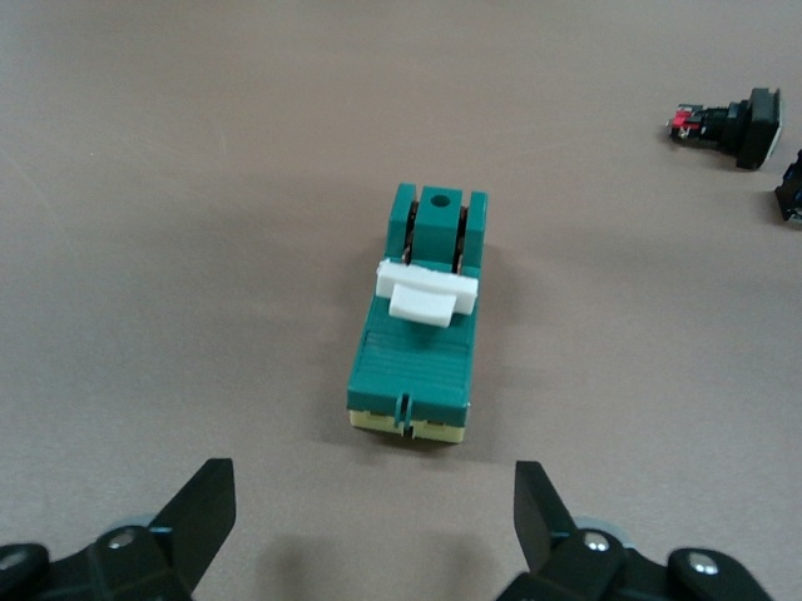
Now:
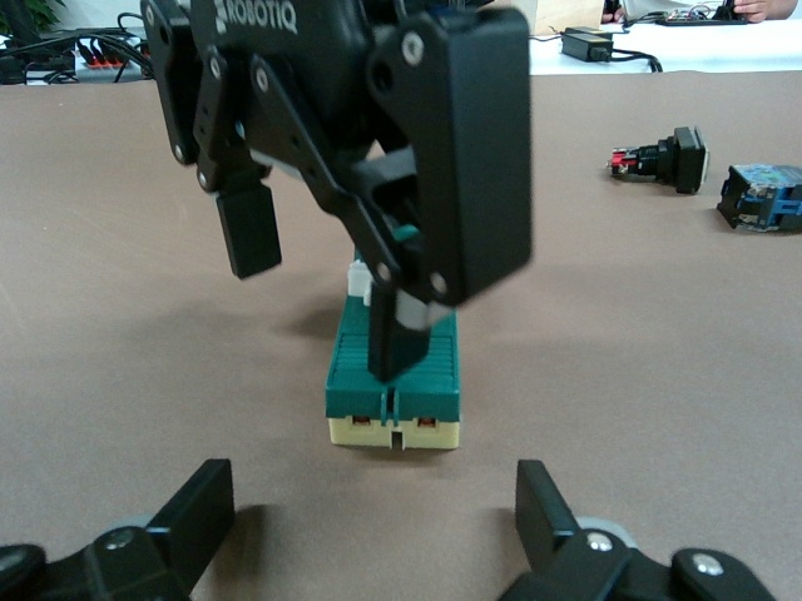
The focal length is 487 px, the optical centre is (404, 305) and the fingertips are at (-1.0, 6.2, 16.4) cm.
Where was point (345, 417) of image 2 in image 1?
[363, 411]
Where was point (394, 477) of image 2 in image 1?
[402, 465]
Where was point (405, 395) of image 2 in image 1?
[418, 402]
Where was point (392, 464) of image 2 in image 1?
[403, 453]
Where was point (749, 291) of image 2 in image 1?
[780, 300]
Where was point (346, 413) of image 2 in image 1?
[364, 409]
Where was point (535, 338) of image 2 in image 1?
[551, 333]
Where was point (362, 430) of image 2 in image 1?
[378, 420]
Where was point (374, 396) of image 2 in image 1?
[390, 399]
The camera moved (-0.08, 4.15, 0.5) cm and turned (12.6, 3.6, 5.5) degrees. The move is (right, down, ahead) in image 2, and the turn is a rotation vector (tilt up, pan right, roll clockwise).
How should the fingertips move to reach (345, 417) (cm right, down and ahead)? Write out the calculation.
In image 1: (363, 411)
Lens distortion: small
Without the rotation = (363, 411) rotated by (-12.6, -3.6, -5.5) degrees = (344, 537)
Shift in y = 537 − 417 = 120 px
Pixels from centre = 537 − 305 = 232 px
Depth = (focal length × move down − pixels from centre × move ahead) ÷ shift = (487 × 4.15 − 232 × 0.5) ÷ 120 = (2021.05 − 116) ÷ 120 = 1905.05 ÷ 120 = 15.9 cm
Right of the camera = (x − centre x) × depth ÷ focal length = (345 − 404) × 15.9 ÷ 487 = -1.9 cm
Down from the camera = (y − centre y) × depth ÷ focal length = (417 − 305) × 15.9 ÷ 487 = 3.7 cm
Offset = (right, down, depth) − fingertips = (-1.9, 3.7, 15.9) − (-1.0, 6.2, 16.4) = (-0.9, -2.5, -0.5) cm
Between the fingers? no
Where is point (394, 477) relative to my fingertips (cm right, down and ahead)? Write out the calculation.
In image 1: (402, 465)
Lens distortion: small
Without the rotation = (402, 465) rotated by (-12.6, -3.6, -5.5) degrees = (392, 596)
Shift in y = 596 − 477 = 119 px
Pixels from centre = 596 − 305 = 291 px
Depth = (focal length × move down − pixels from centre × move ahead) ÷ shift = (487 × 4.15 − 291 × 0.5) ÷ 119 = (2021.05 − 145.5) ÷ 119 = 1875.55 ÷ 119 = 15.8 cm
Right of the camera = (x − centre x) × depth ÷ focal length = (394 − 404) × 15.8 ÷ 487 = -0.3 cm
Down from the camera = (y − centre y) × depth ÷ focal length = (477 − 305) × 15.8 ÷ 487 = 5.6 cm
Offset = (right, down, depth) − fingertips = (-0.3, 5.6, 15.8) − (-1.0, 6.2, 16.4) = (0.7, -0.6, -0.6) cm
Between the fingers? yes
